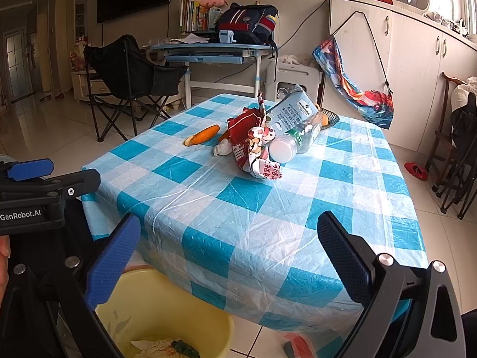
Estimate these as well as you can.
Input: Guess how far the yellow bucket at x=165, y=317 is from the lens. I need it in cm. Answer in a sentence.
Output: The yellow bucket at x=165, y=317 sits 36.6 cm from the camera.
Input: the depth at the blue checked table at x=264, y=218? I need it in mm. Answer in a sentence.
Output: Relative to the camera, the blue checked table at x=264, y=218 sits at a depth of 231 mm.
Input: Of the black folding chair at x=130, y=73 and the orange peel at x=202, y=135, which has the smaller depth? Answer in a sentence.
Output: Of the two, the black folding chair at x=130, y=73 and the orange peel at x=202, y=135, the one nearest the camera is the orange peel.
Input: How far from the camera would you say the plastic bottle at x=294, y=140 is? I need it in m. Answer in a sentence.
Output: The depth of the plastic bottle at x=294, y=140 is 0.316 m.
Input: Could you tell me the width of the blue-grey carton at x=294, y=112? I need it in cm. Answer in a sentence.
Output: The blue-grey carton at x=294, y=112 has a width of 4.7 cm.
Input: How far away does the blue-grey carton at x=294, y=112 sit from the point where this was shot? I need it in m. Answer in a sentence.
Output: The distance from the camera to the blue-grey carton at x=294, y=112 is 0.317 m.
